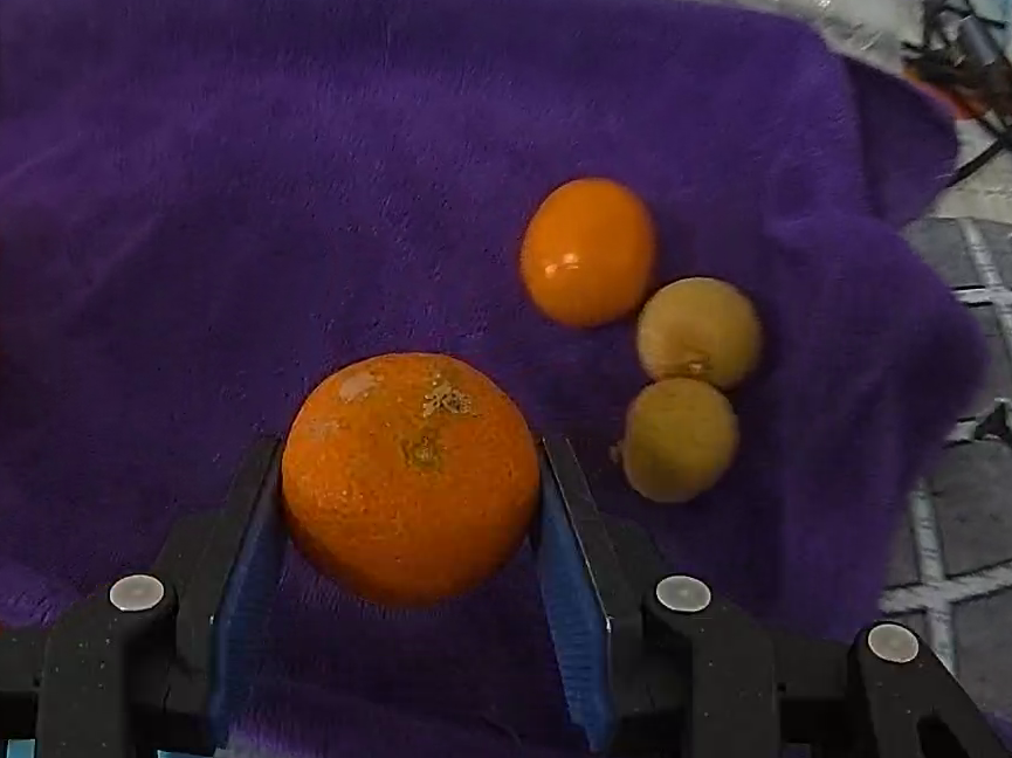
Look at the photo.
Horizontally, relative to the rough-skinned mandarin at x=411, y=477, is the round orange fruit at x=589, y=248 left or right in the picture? right
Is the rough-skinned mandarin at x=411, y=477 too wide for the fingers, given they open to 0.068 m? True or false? false
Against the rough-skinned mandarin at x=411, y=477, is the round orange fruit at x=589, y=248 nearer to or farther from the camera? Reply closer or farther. farther
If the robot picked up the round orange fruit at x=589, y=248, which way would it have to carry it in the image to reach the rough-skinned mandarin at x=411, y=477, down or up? down
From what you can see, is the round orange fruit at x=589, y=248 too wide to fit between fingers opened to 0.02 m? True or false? true
